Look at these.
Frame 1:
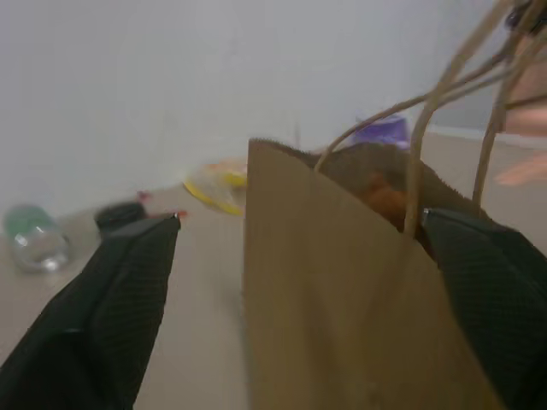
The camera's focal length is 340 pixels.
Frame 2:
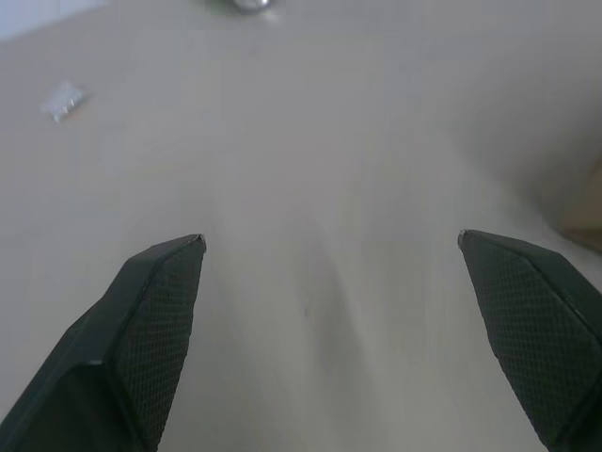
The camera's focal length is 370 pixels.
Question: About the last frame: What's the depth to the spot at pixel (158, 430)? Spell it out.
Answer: Seven centimetres

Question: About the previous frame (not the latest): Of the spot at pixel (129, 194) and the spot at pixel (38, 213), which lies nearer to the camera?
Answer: The spot at pixel (38, 213)

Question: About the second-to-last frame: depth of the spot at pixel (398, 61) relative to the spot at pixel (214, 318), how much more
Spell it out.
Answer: Fifty-five centimetres

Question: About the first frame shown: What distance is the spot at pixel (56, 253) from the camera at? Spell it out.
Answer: Forty-three centimetres

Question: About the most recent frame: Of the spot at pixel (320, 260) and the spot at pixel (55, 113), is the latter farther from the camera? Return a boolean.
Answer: True

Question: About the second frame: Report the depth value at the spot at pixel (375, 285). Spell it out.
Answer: Eighteen centimetres

